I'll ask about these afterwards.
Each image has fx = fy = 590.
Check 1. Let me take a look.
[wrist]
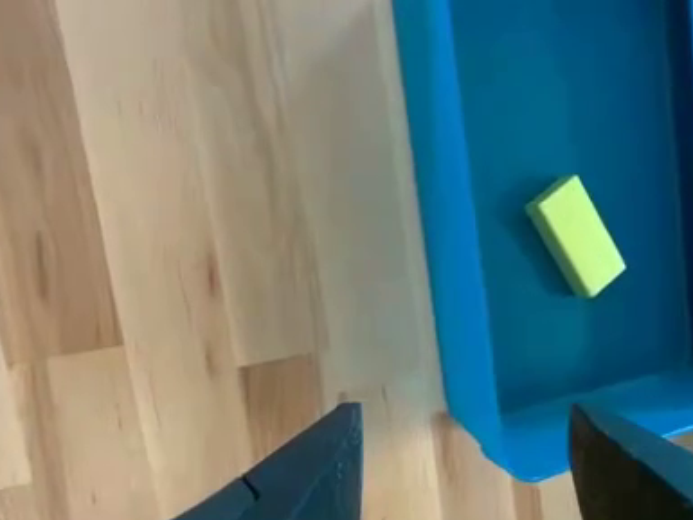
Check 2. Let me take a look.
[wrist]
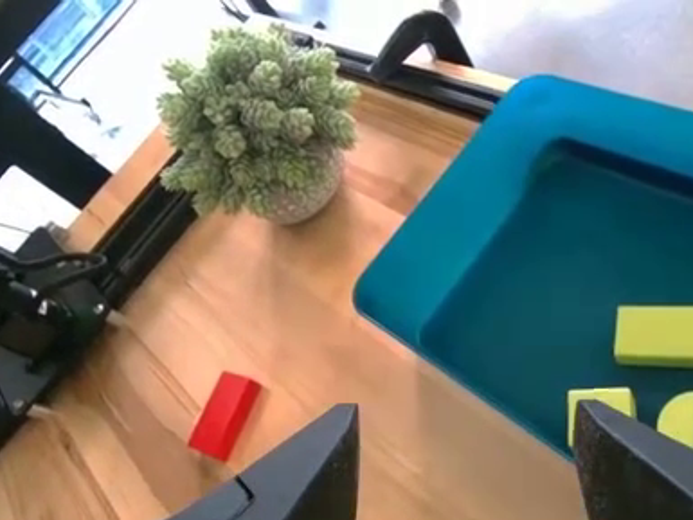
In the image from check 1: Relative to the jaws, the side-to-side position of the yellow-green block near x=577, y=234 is 7.4 cm right.
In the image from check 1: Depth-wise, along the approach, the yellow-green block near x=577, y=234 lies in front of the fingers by 21.2 cm.
